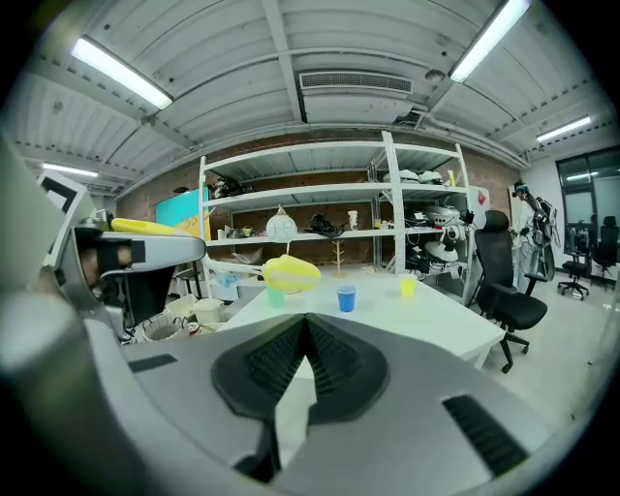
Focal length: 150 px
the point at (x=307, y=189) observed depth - 1.2 metres
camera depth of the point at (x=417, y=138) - 1.7 metres
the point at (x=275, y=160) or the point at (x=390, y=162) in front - the point at (x=390, y=162)
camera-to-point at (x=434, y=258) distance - 1.3 metres
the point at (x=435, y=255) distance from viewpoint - 1.3 metres
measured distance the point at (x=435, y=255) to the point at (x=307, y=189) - 1.5 metres
